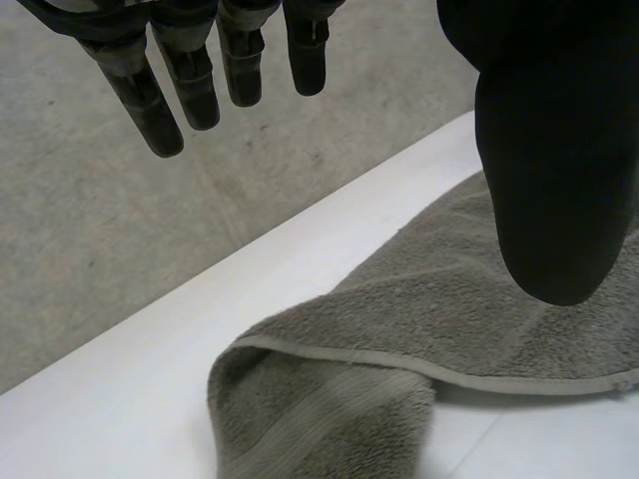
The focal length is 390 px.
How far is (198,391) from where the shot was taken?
1.243 ft

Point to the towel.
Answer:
(419, 328)

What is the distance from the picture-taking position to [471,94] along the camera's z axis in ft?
3.167
